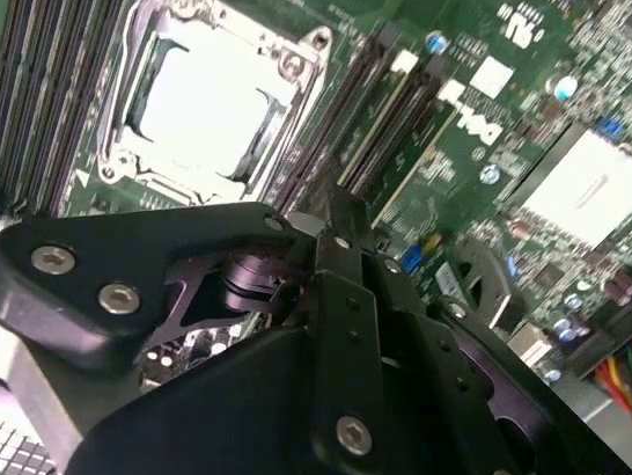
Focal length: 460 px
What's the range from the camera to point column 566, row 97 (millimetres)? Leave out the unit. 179
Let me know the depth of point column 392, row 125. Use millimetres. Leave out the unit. 190
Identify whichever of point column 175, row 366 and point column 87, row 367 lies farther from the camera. point column 175, row 366
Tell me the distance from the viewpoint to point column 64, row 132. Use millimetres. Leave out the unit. 194
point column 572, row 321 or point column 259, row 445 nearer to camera point column 259, row 445
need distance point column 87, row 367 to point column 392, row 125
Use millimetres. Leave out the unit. 153
